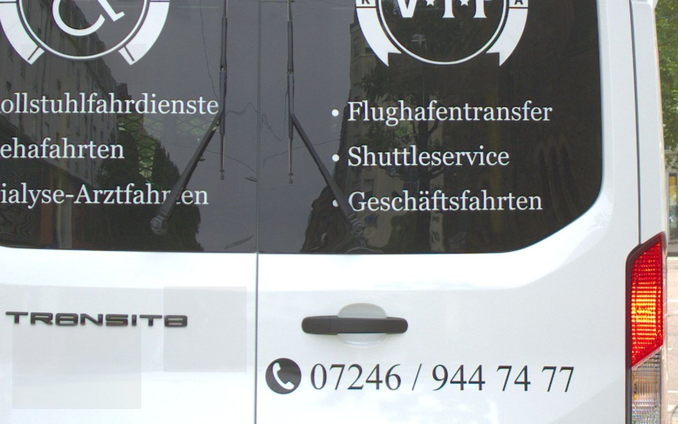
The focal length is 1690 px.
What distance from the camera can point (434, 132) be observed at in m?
3.78

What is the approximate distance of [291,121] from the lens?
3.93 meters

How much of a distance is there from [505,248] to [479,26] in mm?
506

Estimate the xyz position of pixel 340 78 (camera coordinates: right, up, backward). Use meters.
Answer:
(0.00, 0.30, -3.79)

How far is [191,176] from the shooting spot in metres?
3.77

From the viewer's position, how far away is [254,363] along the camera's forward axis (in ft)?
12.3

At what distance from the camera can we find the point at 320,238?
3.73 metres

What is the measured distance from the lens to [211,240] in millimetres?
3831

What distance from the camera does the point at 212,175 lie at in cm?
384

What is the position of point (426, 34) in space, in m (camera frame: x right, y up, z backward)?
(0.20, 0.40, -3.88)

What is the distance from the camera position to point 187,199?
3685mm

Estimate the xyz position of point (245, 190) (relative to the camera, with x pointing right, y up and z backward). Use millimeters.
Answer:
(-208, 48, -3755)

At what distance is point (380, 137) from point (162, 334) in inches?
25.6

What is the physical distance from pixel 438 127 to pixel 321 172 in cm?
30

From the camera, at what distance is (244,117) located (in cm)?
377

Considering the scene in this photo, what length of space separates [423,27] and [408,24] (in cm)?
4

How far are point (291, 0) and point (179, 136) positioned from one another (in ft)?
1.29

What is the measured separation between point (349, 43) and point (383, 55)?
6.3 inches
